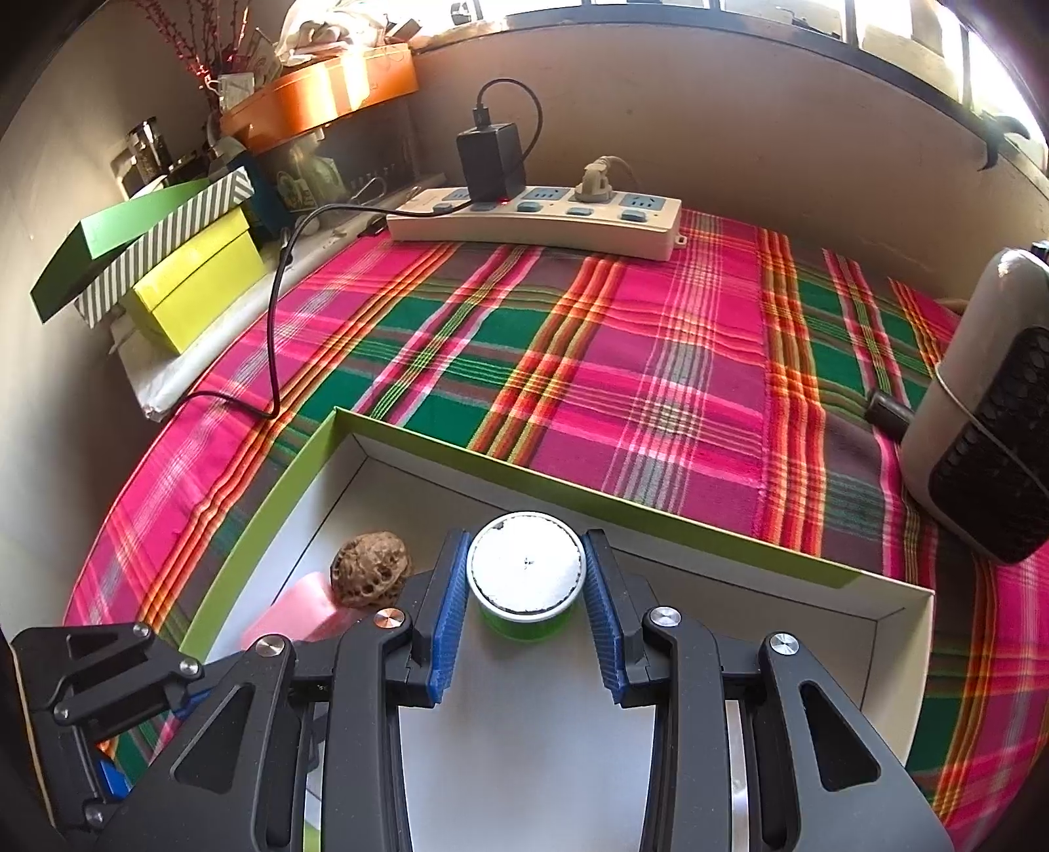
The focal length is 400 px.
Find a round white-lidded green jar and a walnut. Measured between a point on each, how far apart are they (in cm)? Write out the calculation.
Round white-lidded green jar: pixel (526, 563), depth ≈ 11.0 cm
Walnut: pixel (373, 563), depth ≈ 12.2 cm
Difference across the image ≈ 5.0 cm
Depth difference = 12.2 − 11.0 = 1.2 cm
Distance = √(difference across the image² + depth difference²) = √(5.0² + 1.2²) = 5.1 cm
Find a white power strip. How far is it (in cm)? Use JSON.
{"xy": [631, 223], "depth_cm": 24.2}
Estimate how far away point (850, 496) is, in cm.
13.4
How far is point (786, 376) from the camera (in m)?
0.179
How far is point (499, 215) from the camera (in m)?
0.279
